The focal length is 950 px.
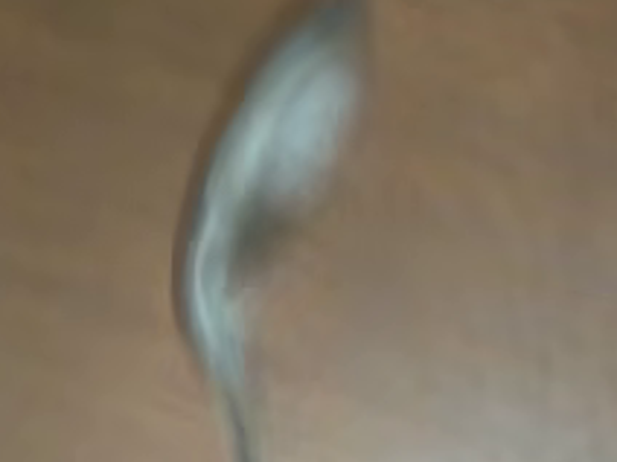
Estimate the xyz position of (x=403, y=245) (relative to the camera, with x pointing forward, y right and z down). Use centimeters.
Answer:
(18.7, 1.8, 0.3)

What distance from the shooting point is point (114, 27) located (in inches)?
7.12

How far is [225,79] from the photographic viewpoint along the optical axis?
182 mm

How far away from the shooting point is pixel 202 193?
186 mm

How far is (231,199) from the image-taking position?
18.6 centimetres

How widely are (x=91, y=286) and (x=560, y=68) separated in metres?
0.10

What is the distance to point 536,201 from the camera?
0.18 meters

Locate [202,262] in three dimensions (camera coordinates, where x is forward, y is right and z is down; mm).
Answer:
(189, -22, 6)

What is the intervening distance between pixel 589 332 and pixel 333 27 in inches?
3.05

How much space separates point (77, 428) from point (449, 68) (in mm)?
106

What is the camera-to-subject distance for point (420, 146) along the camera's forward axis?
0.18 metres

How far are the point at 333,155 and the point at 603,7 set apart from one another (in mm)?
56

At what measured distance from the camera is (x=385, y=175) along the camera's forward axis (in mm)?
184

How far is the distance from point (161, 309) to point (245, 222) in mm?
25

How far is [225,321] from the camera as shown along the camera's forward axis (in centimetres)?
19.1

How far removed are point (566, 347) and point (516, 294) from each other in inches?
0.57

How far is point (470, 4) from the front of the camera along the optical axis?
0.585 feet

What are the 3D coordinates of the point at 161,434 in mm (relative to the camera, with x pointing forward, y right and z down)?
(196, -31, 43)
